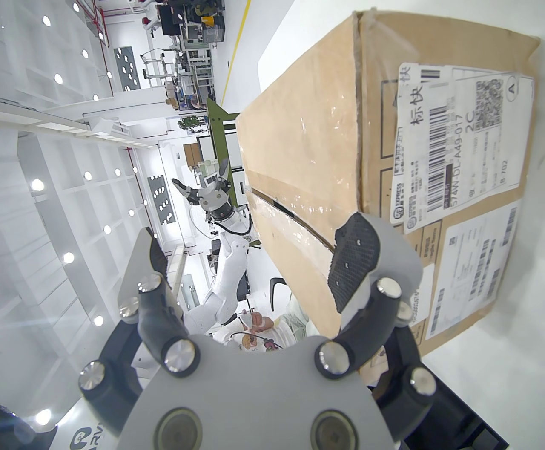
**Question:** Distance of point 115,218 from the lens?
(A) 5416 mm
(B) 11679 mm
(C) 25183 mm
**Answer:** A

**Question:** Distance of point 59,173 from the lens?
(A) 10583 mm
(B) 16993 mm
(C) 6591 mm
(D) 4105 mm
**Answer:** D

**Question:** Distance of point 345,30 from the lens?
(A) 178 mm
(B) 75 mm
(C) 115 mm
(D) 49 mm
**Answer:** B

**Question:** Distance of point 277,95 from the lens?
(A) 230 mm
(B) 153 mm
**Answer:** B

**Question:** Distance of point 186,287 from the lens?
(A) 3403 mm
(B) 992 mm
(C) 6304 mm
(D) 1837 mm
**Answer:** C

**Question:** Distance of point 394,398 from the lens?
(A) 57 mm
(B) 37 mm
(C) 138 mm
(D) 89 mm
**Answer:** A

